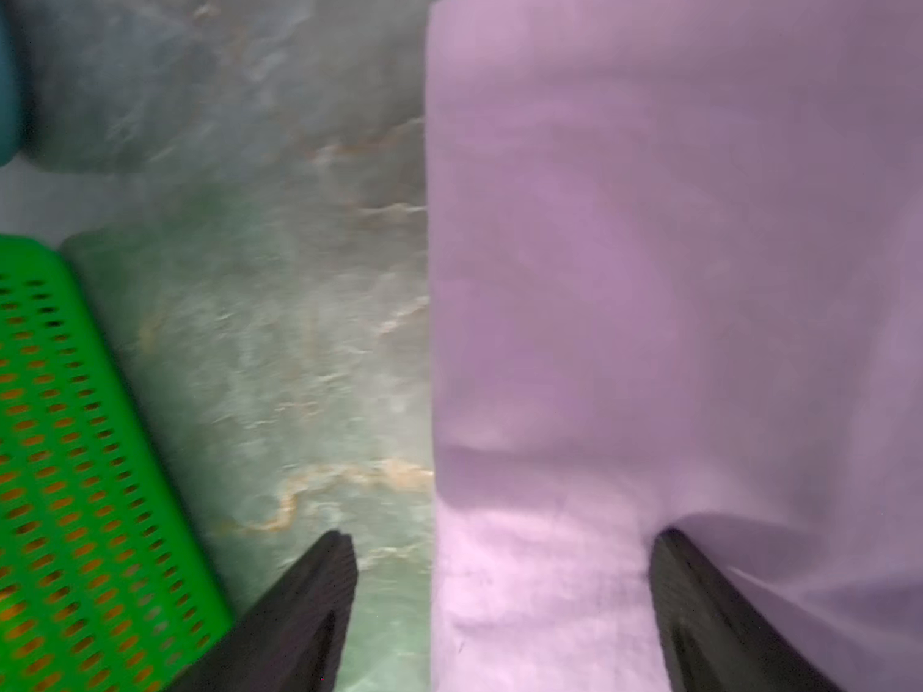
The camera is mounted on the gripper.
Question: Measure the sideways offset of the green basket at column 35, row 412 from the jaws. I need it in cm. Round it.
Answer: left by 21 centimetres

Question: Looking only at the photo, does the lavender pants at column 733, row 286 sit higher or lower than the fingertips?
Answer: higher

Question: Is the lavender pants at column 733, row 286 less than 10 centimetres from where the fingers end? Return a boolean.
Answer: true

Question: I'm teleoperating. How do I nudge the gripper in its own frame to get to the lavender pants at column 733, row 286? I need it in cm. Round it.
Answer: right by 5 centimetres, up by 6 centimetres, forward by 2 centimetres

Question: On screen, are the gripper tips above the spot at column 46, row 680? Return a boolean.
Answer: true

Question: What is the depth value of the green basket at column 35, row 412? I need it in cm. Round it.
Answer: about 18 centimetres

